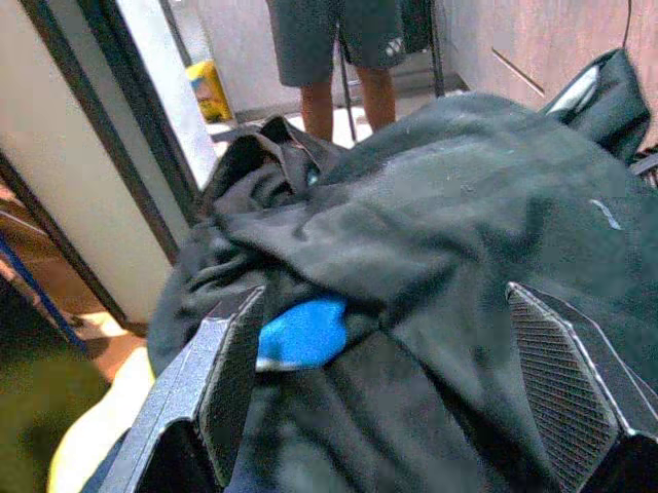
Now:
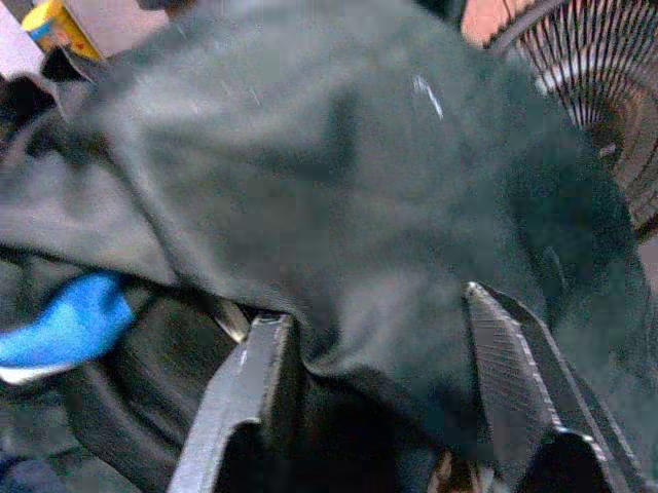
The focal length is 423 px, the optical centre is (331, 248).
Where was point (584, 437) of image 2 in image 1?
on the gripper
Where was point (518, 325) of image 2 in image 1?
on the gripper
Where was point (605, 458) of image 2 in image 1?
on the gripper
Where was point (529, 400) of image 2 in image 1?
on the gripper
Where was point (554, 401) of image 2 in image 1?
on the gripper
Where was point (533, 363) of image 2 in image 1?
on the gripper
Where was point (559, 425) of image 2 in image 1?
on the gripper
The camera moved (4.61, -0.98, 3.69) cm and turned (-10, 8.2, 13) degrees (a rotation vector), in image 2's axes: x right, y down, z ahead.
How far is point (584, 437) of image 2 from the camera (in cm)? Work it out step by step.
Match in image 1: it moves with the camera, so can't triangulate
Depth ≈ 6.2 cm
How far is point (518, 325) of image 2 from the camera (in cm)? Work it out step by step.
Match in image 1: it moves with the camera, so can't triangulate
Depth ≈ 8.5 cm
